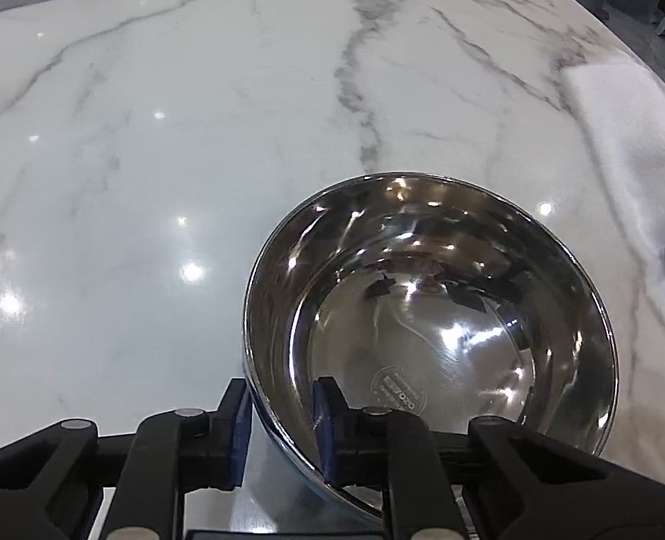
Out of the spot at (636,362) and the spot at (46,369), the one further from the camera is the spot at (636,362).
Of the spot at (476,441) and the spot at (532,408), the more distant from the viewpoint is the spot at (532,408).
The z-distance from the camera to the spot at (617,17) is 165.7 cm.
